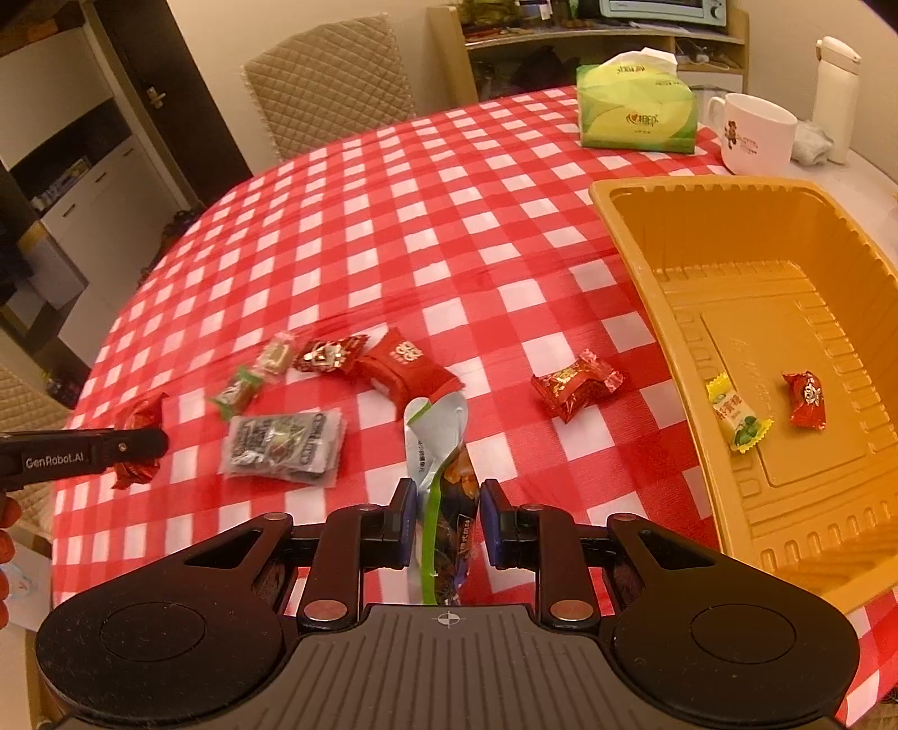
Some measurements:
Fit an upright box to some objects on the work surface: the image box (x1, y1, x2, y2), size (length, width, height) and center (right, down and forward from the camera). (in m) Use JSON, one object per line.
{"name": "red snack packet", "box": [532, 349, 624, 423], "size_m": [0.046, 0.029, 0.018], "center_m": [0.072, 0.011, 0.226]}
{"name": "clear grey snack packet", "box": [221, 409, 344, 485], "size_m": [0.084, 0.041, 0.021], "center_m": [-0.104, 0.052, 0.243]}
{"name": "red snack packet", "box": [355, 328, 464, 419], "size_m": [0.051, 0.039, 0.025], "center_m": [-0.026, 0.008, 0.252]}

